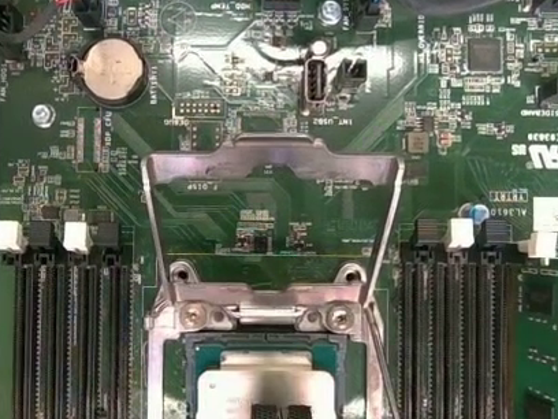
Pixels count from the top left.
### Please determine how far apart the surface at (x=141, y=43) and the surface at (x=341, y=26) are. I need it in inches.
approx 2.6 inches

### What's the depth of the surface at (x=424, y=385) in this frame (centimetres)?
17.5 centimetres.

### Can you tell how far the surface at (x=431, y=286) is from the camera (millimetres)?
177 millimetres, roughly.

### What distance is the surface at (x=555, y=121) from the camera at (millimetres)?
Around 185 millimetres.

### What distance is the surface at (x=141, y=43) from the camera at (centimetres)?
Roughly 17.9 centimetres from the viewpoint.

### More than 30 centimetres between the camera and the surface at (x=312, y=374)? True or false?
false

